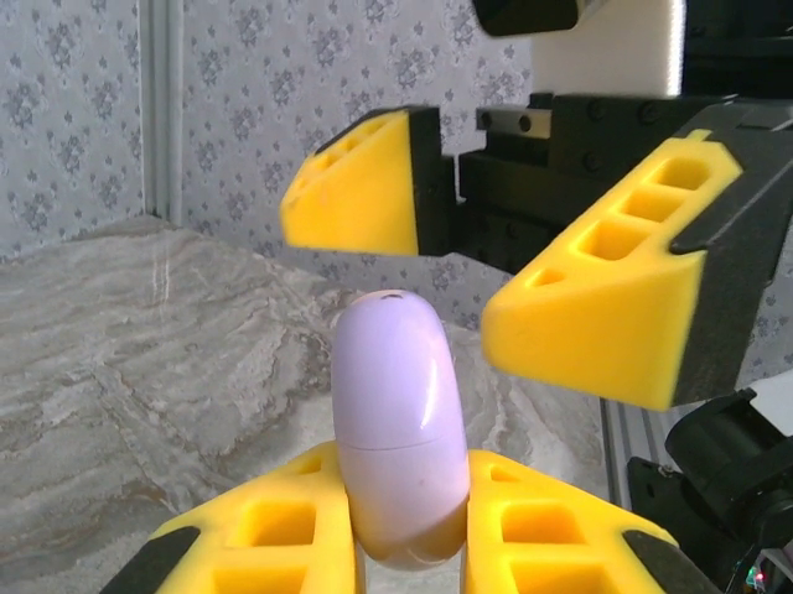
Operator: The lavender case @ 399,433 — how long is it? No need to be exact. Don't use digits.
Robot: forty-four millimetres
Operator: What depth does the camera see the lavender case @ 399,433 at? No need to be exact. Don't use digits.
Robot: sixty-eight millimetres
Operator: I'm about to grab the lavender case @ 399,433. How wide is it? No need to be exact. Don't use digits.
Robot: nineteen millimetres
